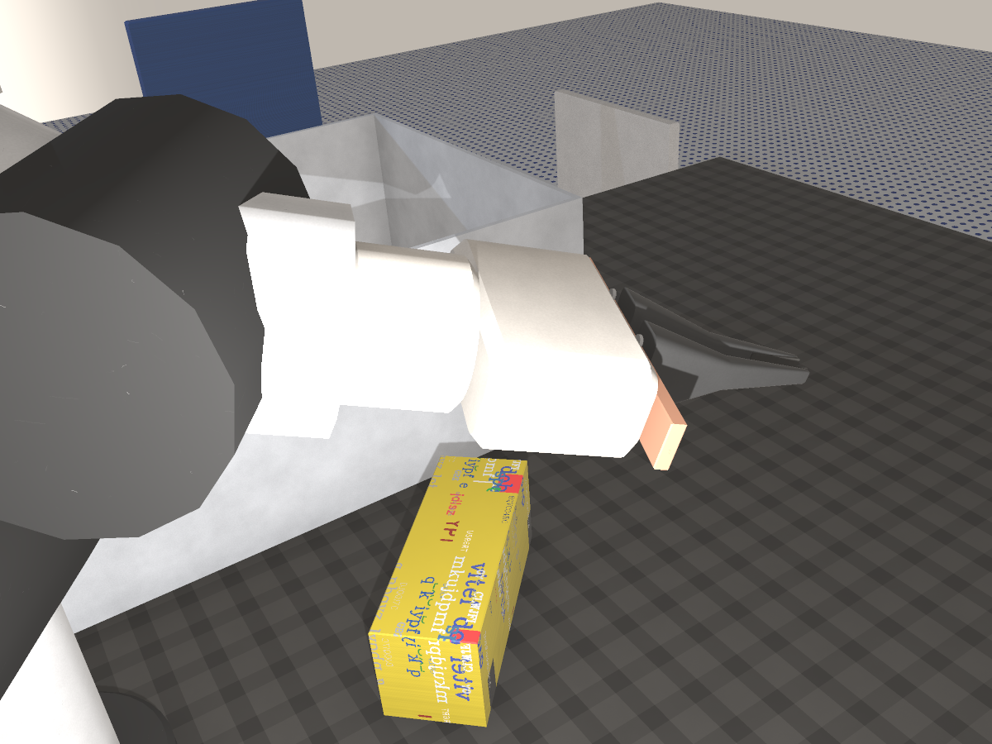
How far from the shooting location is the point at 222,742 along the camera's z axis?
0.608 m

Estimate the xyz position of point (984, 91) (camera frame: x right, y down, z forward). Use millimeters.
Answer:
(2104, -1207, 3991)

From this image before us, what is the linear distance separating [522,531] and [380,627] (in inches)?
6.59

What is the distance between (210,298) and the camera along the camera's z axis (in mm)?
254

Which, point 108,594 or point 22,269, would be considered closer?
point 22,269

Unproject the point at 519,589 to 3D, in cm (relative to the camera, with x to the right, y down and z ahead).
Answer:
(1.8, 16.7, 71.0)

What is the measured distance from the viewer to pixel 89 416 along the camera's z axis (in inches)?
10.37

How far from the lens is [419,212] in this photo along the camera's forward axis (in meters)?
1.083

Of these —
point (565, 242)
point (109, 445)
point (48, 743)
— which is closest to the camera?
point (109, 445)

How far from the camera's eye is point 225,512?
0.735m

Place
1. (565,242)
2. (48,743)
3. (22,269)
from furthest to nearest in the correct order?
(565,242) > (48,743) > (22,269)

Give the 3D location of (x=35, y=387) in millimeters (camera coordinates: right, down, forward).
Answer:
(-129, 4, 259)

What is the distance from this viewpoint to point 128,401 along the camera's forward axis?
0.260 meters

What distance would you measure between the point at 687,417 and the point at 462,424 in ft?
0.733

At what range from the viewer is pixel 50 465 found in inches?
10.74

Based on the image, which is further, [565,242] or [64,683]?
[565,242]

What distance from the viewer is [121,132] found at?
292 millimetres

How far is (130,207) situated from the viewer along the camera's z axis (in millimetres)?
254

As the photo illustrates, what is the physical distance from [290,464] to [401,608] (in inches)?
8.04

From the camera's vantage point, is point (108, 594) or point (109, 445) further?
point (108, 594)

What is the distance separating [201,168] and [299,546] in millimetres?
529

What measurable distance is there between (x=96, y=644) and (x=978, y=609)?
2.111 ft

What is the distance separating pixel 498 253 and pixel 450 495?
36.0cm
